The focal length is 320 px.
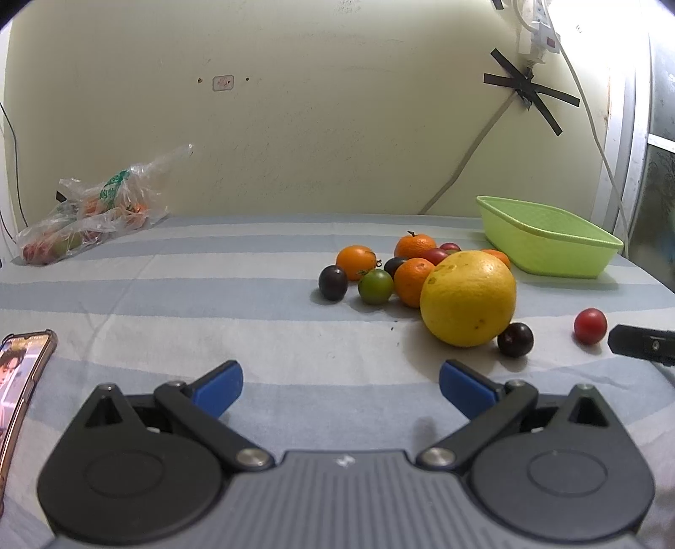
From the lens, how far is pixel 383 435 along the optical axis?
5.66 inches

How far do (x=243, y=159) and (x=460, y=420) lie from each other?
46.4 cm

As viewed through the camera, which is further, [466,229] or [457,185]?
[457,185]

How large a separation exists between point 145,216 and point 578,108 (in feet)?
2.713

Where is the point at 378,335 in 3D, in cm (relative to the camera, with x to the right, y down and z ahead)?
(2.3, 3.1, 21.4)

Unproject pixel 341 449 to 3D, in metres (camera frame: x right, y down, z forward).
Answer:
(-0.002, 0.075, 0.136)

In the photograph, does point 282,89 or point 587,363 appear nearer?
point 587,363

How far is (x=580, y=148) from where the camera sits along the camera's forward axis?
0.469m

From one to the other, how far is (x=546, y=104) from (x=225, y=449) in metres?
0.667

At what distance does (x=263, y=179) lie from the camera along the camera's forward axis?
470 mm

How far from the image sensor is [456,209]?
526mm

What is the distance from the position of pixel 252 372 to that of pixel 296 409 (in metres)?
0.039

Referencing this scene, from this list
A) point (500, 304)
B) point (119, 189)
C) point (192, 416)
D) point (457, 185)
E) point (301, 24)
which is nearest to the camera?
point (192, 416)

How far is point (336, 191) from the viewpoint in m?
0.494

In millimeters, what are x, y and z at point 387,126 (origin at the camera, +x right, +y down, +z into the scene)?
(66, -257, 445)

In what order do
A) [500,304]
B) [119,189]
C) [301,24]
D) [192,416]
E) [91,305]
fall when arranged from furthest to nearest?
[119,189] → [301,24] → [91,305] → [500,304] → [192,416]

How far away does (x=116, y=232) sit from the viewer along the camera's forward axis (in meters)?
0.381

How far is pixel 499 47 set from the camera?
0.371 metres

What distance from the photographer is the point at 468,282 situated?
17.7 cm

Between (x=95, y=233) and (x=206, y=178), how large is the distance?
7.96 inches

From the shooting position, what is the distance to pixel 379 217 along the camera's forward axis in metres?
0.481

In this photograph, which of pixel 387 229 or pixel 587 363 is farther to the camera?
pixel 387 229

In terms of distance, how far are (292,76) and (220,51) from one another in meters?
0.127
